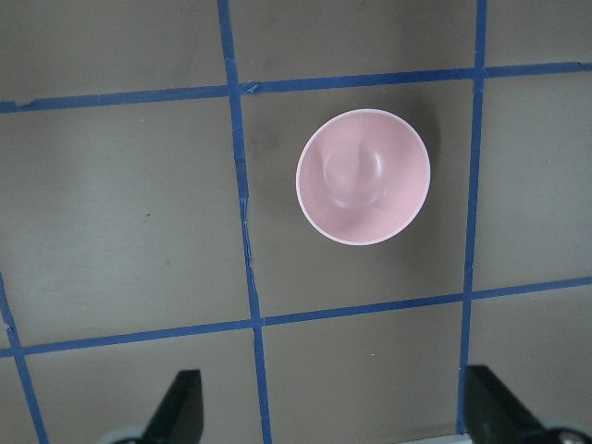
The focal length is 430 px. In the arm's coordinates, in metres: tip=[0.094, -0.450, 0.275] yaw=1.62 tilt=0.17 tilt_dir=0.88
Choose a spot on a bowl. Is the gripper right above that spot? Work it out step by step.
Bowl: at (363, 176)
Where the gripper would land: (276, 222)
Gap right in the picture: about 0.086 m
Gap up in the picture: about 0.044 m
Picture right, in the arm's axes = (cos(yaw), sin(yaw)) = (cos(1.62), sin(1.62)) = (-0.049, 0.999)
Picture up, in the arm's axes = (-sin(yaw), cos(yaw)) = (-0.999, -0.049)
Move = gap right * picture right + gap up * picture up = 0.086 * (-0.049, 0.999) + 0.044 * (-0.999, -0.049) = (-0.048, 0.084) m
New position = tip + move = (0.094, -0.450) + (-0.048, 0.084) = (0.046, -0.366) m
Distance to move = sqrt((-0.048)^2 + 0.084^2) = 0.097 m
Lined up (within 0.02 m)? 0.097 >= 0.02, so no
